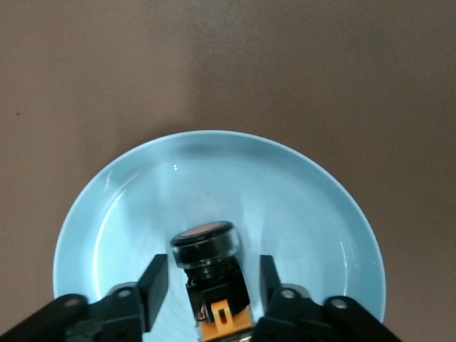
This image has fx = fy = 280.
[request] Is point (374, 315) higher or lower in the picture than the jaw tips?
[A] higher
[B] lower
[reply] [B]
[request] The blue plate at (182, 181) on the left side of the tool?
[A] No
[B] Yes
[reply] [B]
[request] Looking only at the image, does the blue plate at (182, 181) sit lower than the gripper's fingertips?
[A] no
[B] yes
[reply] [A]
